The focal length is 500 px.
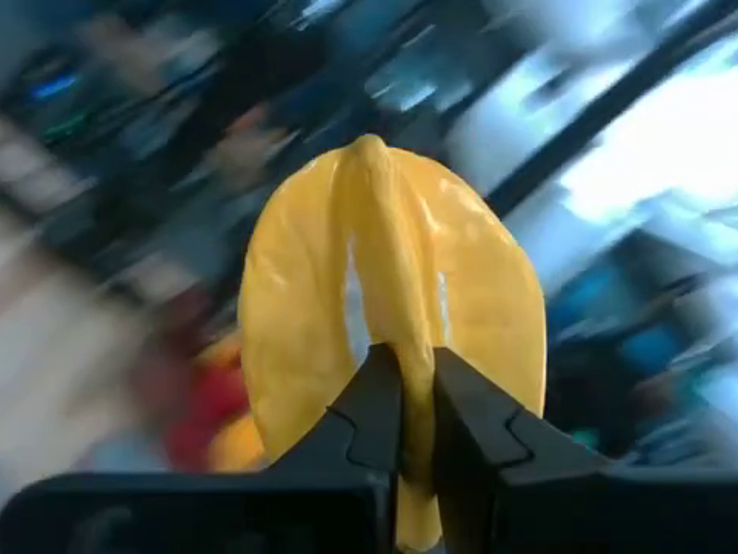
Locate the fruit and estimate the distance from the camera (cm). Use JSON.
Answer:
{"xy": [388, 293], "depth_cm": 10.9}

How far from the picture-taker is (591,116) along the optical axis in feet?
2.191

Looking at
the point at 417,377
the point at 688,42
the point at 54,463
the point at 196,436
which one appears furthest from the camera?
the point at 688,42

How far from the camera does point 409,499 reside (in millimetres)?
96

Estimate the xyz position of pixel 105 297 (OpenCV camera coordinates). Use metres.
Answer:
(-0.355, 0.028, 0.665)

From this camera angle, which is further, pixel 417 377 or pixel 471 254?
pixel 471 254

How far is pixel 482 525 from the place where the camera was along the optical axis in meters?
0.063

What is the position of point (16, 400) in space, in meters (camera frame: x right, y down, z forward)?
(-0.330, 0.116, 0.458)

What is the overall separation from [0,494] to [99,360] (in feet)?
0.740

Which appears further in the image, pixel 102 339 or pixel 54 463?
pixel 102 339

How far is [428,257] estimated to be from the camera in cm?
11.8

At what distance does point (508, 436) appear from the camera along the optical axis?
0.217 feet

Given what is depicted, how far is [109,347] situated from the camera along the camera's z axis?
23.81 inches

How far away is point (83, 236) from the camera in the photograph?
2.238 feet

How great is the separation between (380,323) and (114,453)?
45.7cm

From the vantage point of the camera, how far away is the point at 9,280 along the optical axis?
0.552m

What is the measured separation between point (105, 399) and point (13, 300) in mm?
147

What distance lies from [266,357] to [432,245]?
0.049 meters
